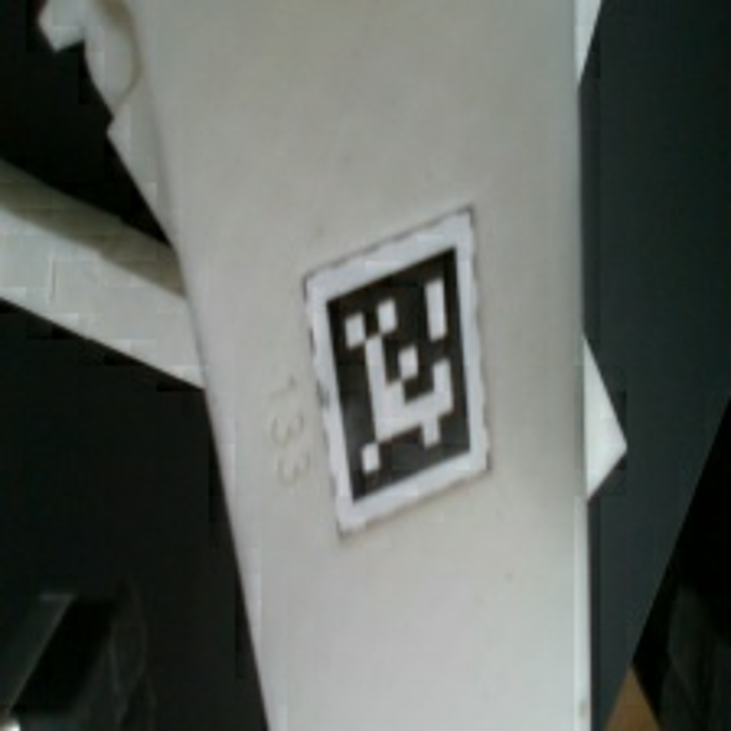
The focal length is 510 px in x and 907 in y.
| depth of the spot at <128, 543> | 26 cm. |
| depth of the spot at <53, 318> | 20 cm. |
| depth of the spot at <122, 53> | 9 cm. |
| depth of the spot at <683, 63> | 25 cm. |
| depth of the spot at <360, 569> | 9 cm. |
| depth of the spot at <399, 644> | 9 cm. |
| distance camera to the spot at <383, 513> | 8 cm. |
